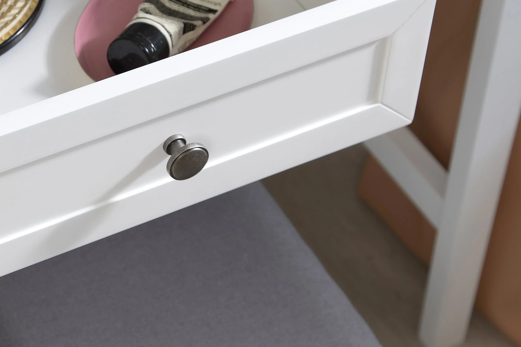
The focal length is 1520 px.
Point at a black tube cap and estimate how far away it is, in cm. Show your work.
Location: (137, 48)
Edges: (106, 60), (165, 36)
Apparent size = sqrt((165 - 106)**2 + (60 - 36)**2) = 64 px
Physical size ~ 4.1 cm
Depth = focal length * physical size / apparent size = 1520 * 4.1 / 64 = 97.4 cm
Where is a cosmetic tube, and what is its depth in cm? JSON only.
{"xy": [166, 23], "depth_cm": 99.7}
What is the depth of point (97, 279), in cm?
115.9
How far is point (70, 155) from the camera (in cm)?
90.6
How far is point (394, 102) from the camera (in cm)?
99.9
